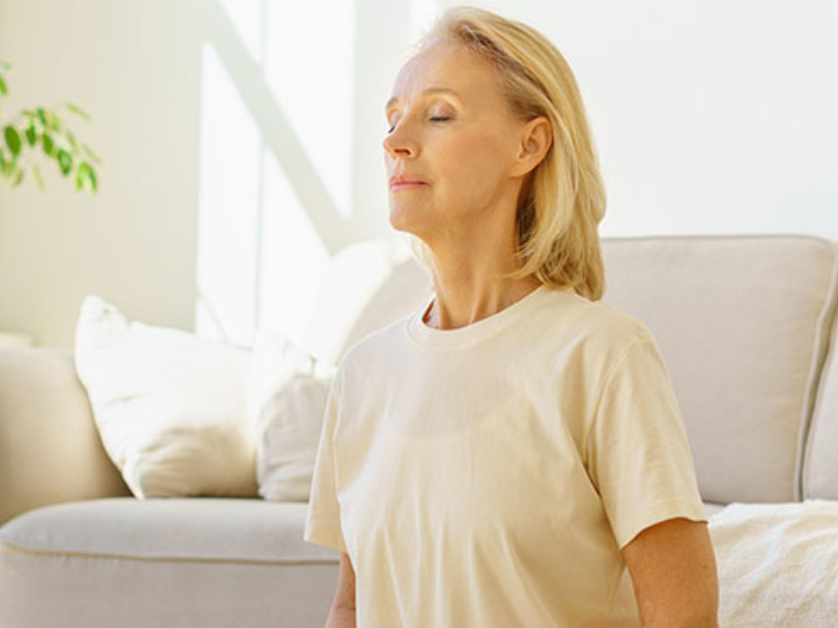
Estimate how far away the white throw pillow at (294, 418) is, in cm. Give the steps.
Edges: (296, 342), (266, 500)
True span ≈ 28.1 cm
Span in the image = sqrt((296 - 266)^2 + (500 - 342)^2) = 161 px
Focal length ≈ 1650 px
Distance = focal length * true span / span in the image = 1650 * 28.1 / 161 = 288.0 cm
